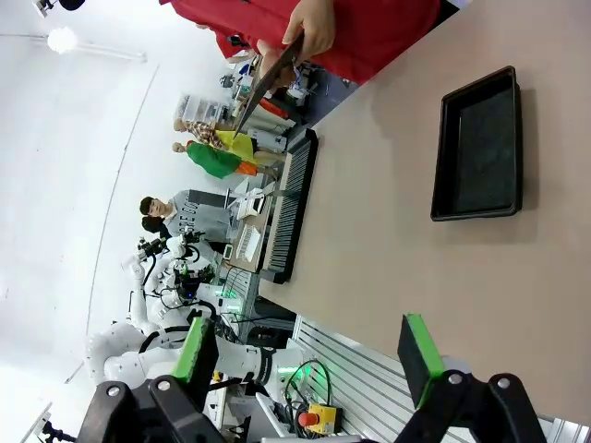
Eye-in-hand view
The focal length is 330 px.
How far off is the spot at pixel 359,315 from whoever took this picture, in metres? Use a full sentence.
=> Measured from the camera, the spot at pixel 359,315 is 0.58 meters away.
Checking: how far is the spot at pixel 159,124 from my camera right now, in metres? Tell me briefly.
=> The spot at pixel 159,124 sits 5.20 meters from the camera.
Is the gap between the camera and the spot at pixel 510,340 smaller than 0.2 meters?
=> nope
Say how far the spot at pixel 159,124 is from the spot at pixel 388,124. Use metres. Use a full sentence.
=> Between the spot at pixel 159,124 and the spot at pixel 388,124, the distance is 5.47 meters.
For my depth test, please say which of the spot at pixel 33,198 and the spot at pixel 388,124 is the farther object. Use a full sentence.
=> Comparing how far the spot at pixel 33,198 and the spot at pixel 388,124 are from the camera, the farther is the spot at pixel 33,198.
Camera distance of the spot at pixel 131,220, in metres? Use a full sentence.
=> The spot at pixel 131,220 is at a depth of 5.02 meters.
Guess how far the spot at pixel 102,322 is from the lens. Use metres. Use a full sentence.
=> The camera is separated from the spot at pixel 102,322 by 4.74 meters.
